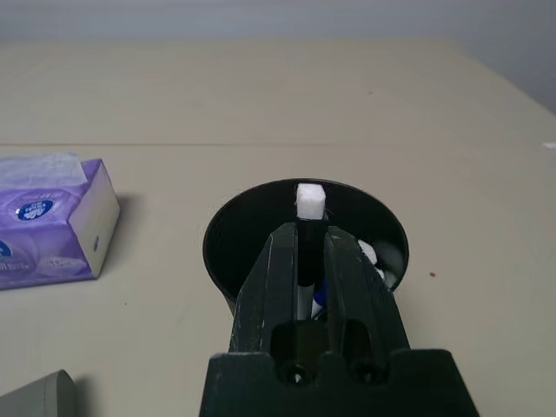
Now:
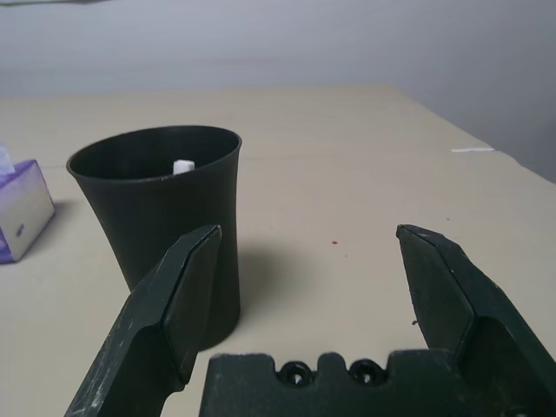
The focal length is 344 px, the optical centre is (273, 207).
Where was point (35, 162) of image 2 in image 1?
[101, 161]
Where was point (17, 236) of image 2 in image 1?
[94, 251]
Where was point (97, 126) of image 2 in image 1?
[139, 89]
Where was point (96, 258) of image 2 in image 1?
[179, 280]
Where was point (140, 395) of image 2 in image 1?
on the gripper
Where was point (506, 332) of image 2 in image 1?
on the gripper
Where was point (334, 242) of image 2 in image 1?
[433, 274]
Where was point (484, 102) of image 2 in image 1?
[554, 57]
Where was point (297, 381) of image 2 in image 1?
on the gripper
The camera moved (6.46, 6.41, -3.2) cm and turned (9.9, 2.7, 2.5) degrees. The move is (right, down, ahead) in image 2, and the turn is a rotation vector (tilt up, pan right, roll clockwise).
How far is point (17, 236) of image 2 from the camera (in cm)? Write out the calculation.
Match in image 1: (94, 251)
Lens distortion: small
Without the rotation = (94, 251) rotated by (-9.9, -2.7, -2.5) degrees = (69, 324)
Shift in y = 324 - 236 = 88 px
Pixels from centre = 324 - 207 = 117 px
Depth = (focal length × move down - pixels from centre × move ahead) / shift = (344 × 6.41 - 117 × (-3.2)) / 88 = (2205.04 - (-374.4)) / 88 = 2579.44 / 88 = 29.3 cm
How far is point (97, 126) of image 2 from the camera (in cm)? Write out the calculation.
Match in image 1: (139, 89)
Lens distortion: small
Without the rotation = (139, 89) rotated by (-9.9, -2.7, -2.5) degrees = (122, 157)
Shift in y = 157 - 126 = 31 px
Pixels from centre = 157 - 207 = -50 px
Depth = (focal length × move down - pixels from centre × move ahead) / shift = (344 × 6.41 - (-50) × (-3.2)) / 31 = (2205.04 - 160) / 31 = 2045.04 / 31 = 66.0 cm
